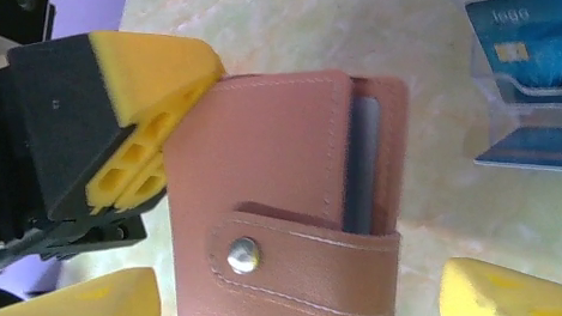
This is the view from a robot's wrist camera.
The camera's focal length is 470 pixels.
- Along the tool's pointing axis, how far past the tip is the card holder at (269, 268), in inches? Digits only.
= 1.1
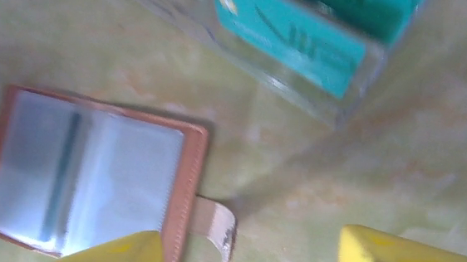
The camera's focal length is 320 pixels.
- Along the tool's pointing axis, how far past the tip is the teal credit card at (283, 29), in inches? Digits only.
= 3.6
